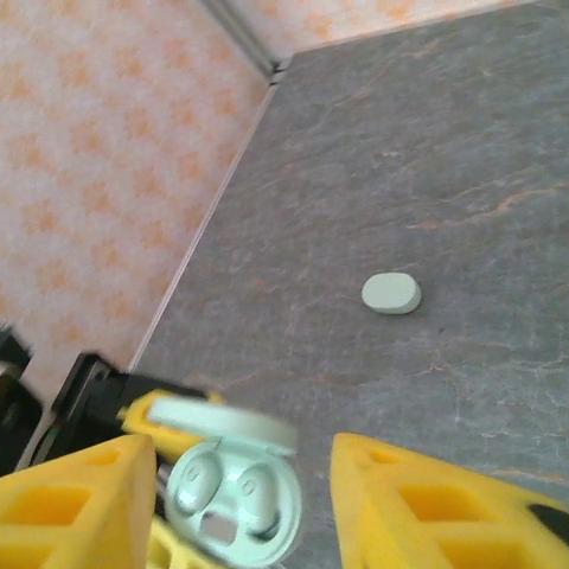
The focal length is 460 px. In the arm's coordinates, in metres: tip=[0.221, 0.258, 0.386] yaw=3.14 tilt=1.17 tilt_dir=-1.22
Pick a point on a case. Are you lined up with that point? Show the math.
Case: at (234, 492)
Where the gripper would land if lowered straight down: (567, 549)
Gap right in the image ≈ -0.061 m
Gap up in the image ≈ 0.008 m
Image right, in the arm's axes = (cos(yaw), sin(yaw)) = (cos(3.14), sin(3.14)) = (-1.000, 0.002)
Image up, in the arm's axes = (-sin(yaw), cos(yaw)) = (-0.002, -1.000)
Move = gap right × image right + gap up × image up = -0.061 × (-1.000, 0.002) + 0.008 × (-0.002, -1.000) = (0.061, -0.008) m
Goal = tip + move = (0.221, 0.258) + (0.061, -0.008) = (0.282, 0.250) m
Length of the move = √(0.061² + (-0.008)²) = 0.062 m
Lined up (within 0.02 m)? 0.062 ≥ 0.02, so no
